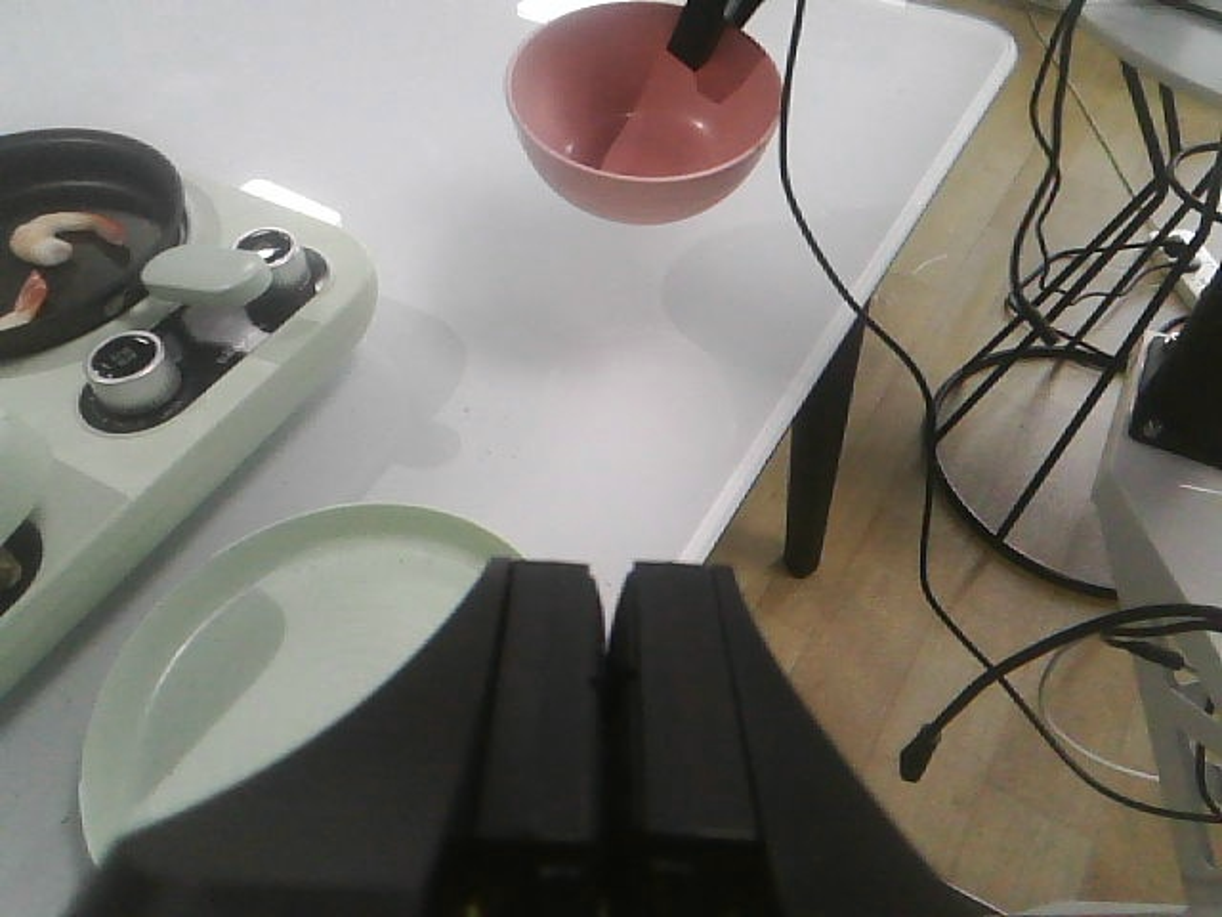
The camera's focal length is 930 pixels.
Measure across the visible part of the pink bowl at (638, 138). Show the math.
True span ≈ 12.9 cm
Edge pixels: (510, 112), (778, 112)
Span in the image = 778 - 510 = 268 px
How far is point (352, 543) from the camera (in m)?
0.42
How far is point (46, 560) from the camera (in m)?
0.36
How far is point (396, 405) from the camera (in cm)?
48.7
